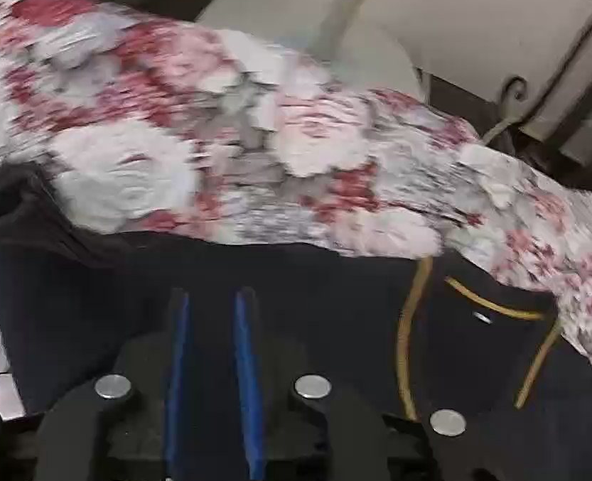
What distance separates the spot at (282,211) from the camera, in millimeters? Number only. 308
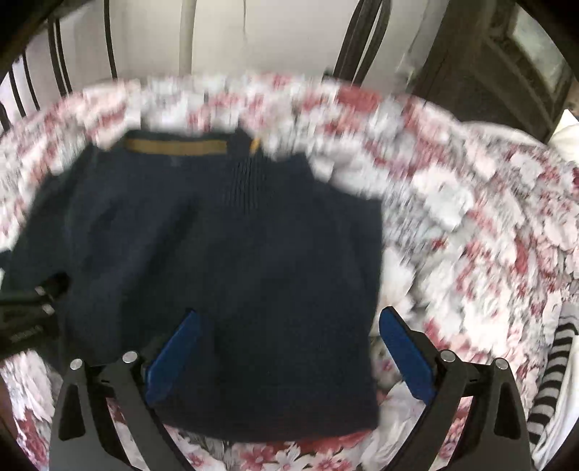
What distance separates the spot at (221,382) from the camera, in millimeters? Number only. 102
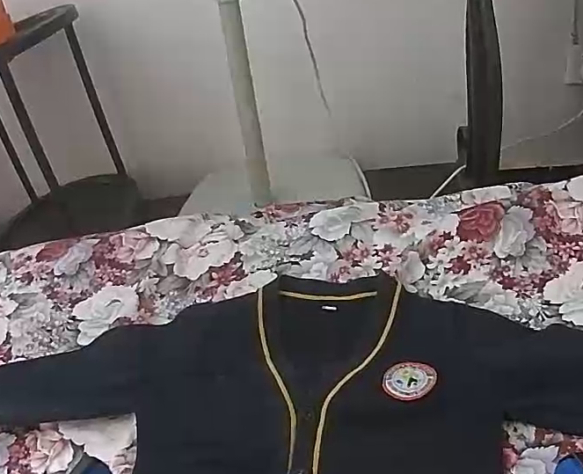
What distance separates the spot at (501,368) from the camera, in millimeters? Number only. 444
